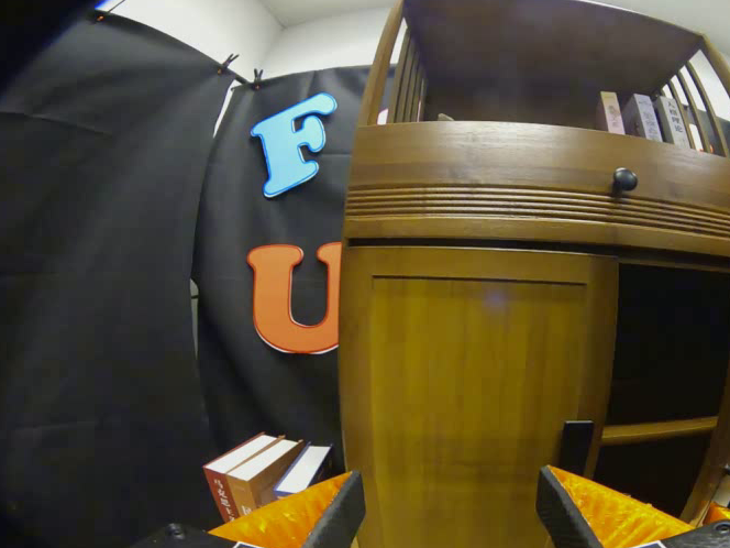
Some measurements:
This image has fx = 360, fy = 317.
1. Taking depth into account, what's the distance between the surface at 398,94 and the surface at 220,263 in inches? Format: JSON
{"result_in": 24.1}
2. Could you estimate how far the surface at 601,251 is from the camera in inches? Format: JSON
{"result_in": 10.5}
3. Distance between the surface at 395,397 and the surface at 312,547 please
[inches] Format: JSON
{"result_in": 9.8}
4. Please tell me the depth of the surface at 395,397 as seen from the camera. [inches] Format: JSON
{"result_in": 12.3}
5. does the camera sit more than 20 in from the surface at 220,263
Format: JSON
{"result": true}
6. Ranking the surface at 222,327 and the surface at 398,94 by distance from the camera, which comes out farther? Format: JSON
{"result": "surface at 222,327"}
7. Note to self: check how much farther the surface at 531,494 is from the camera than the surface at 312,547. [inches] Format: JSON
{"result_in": 7.6}
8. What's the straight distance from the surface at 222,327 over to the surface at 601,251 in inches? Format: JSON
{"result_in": 33.0}
